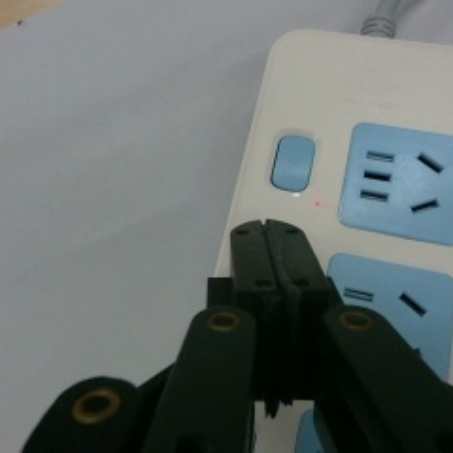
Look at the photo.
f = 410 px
<question>Would 'it's to the left of the blue switch button at [293, 163]' be a correct hint for locating the blue socket at [404, 182] in this photo?</question>
<answer>No.</answer>
<question>Suppose a coordinate system puts the blue switch button at [293, 163] at a lower x than the blue socket at [404, 182]. Toward which image side, right or left, does x increase?</question>
<answer>Right.</answer>
<question>When packing a bag, which of the blue switch button at [293, 163] or the blue socket at [404, 182] is the bulkier item to fit in?</question>
<answer>The blue socket.</answer>
<question>Which would leave more of the scene visible when the robot holds it up to its camera, the blue switch button at [293, 163] or the blue socket at [404, 182]?</question>
<answer>The blue switch button.</answer>
